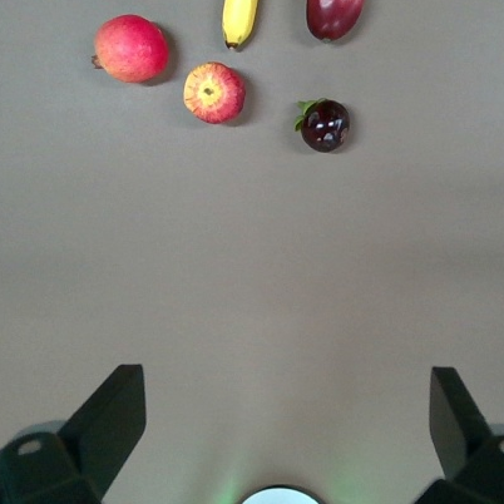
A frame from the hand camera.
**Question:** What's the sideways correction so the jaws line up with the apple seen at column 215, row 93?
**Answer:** left by 106 millimeters

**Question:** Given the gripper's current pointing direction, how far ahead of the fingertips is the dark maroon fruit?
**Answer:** approx. 406 millimeters

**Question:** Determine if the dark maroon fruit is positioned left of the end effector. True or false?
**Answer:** false

